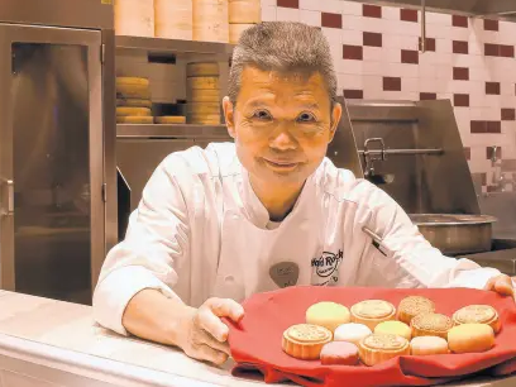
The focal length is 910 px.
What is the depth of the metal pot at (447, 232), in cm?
404.5
